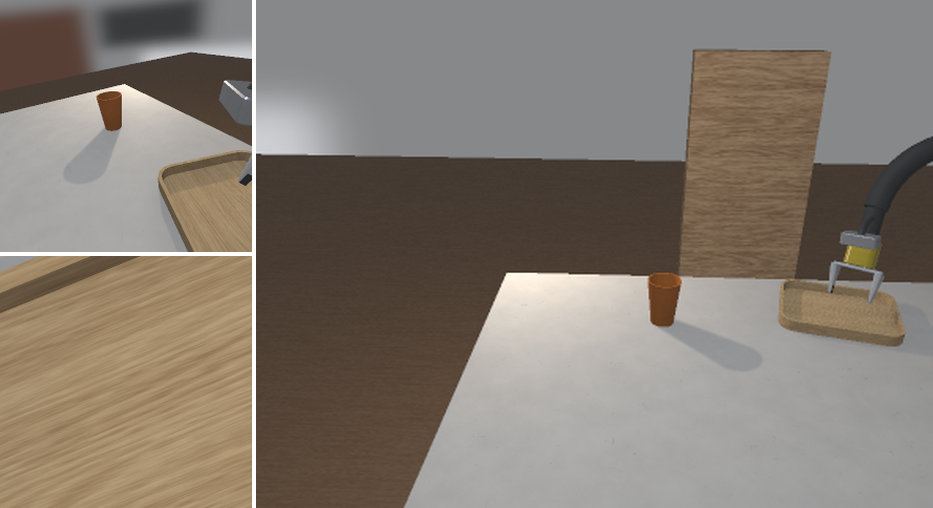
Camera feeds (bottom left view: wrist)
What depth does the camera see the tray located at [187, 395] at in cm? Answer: Approx. 18.0 cm
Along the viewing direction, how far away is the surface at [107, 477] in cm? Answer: Approx. 17.8 cm
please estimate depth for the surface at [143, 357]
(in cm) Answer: Approx. 18.1 cm
